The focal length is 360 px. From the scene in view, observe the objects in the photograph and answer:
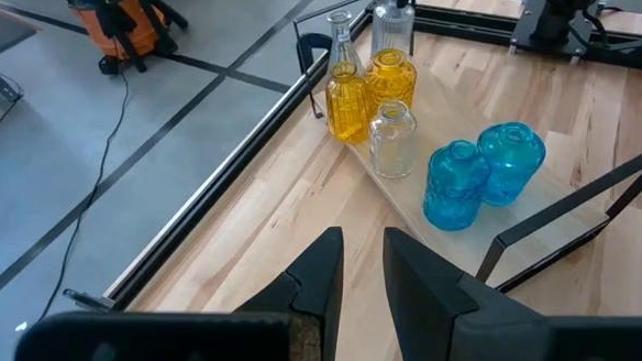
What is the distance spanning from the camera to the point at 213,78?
7.380 feet

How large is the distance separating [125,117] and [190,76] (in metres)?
0.463

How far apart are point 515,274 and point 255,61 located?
2.213 meters

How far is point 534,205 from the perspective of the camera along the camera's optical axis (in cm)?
41.7

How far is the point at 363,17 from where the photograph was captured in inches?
31.10

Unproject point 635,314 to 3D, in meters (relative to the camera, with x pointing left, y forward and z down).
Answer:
(-0.340, 0.367, 0.144)

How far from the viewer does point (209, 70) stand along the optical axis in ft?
7.572

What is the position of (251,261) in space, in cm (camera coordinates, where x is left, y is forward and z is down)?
(9.3, 48.2, 10.9)

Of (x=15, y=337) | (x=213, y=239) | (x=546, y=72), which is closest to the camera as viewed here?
(x=213, y=239)

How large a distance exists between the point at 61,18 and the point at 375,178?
12.350 feet

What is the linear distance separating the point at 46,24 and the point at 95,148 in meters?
1.899

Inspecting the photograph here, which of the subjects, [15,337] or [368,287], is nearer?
[368,287]

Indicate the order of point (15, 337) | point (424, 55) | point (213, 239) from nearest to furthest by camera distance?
point (213, 239)
point (424, 55)
point (15, 337)

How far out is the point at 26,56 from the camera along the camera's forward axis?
109.77 inches

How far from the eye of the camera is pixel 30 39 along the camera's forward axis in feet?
9.739

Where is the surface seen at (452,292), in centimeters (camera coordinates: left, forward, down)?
(-2.5, 6.6, 2.1)

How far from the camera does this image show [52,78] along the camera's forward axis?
254.1 cm

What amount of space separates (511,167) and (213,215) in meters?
0.405

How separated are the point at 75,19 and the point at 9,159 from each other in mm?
1637

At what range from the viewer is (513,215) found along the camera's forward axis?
413mm

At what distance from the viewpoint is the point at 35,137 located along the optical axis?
2160 millimetres

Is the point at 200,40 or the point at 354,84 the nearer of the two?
the point at 354,84

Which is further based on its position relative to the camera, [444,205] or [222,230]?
[222,230]
